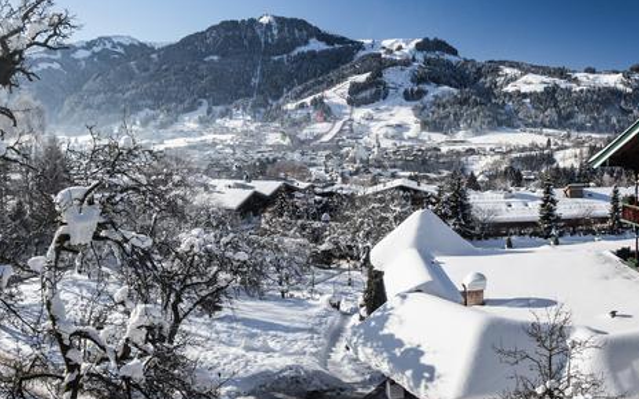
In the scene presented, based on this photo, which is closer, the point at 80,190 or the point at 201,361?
the point at 80,190

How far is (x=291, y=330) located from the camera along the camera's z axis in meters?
26.8

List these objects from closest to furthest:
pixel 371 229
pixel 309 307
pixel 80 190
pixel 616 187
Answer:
pixel 80 190 → pixel 309 307 → pixel 371 229 → pixel 616 187

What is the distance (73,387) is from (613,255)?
2263 cm

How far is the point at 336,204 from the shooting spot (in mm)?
71841

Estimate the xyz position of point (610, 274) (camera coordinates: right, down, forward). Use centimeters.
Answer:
(1147, 295, 2199)

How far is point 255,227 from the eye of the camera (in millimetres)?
59721

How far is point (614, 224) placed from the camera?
66.3 metres

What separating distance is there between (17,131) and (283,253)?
97.1ft

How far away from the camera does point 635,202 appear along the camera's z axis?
22626 millimetres

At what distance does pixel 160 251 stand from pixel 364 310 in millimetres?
19806

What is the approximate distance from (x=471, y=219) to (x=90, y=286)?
39.1 m

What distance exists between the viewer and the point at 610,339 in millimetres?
16292

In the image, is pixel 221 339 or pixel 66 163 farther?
pixel 221 339

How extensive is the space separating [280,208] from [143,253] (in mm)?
56211

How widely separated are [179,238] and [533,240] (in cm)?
4615

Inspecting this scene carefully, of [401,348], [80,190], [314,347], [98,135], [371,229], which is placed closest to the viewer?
[80,190]

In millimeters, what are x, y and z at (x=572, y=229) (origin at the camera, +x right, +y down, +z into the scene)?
(30848, 3609, 68066)

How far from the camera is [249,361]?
75.4 ft

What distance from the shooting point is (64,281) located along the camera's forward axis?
30380 millimetres

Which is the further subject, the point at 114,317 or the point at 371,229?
the point at 371,229

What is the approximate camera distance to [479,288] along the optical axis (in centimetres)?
2075

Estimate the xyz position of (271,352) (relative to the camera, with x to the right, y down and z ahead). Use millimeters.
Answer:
(-2014, 6514, 24072)
